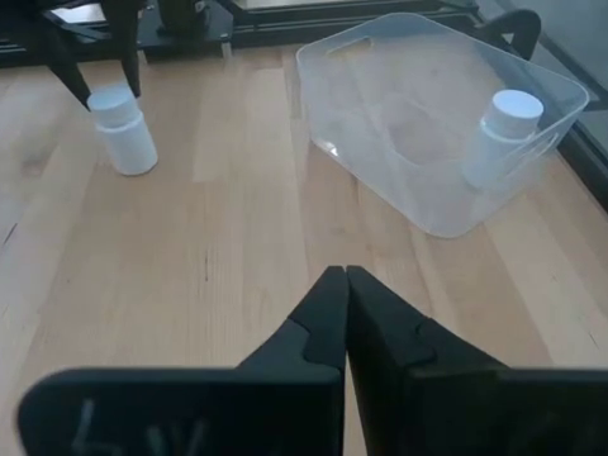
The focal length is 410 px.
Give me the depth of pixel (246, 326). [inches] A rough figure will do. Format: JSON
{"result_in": 11}
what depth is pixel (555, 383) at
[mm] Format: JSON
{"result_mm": 35}
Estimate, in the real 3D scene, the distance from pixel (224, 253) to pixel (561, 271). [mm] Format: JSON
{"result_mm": 244}
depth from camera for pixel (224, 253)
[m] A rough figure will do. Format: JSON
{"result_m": 0.31}
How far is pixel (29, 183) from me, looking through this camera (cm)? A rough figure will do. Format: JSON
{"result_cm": 38}
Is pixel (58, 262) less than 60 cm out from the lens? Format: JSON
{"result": true}
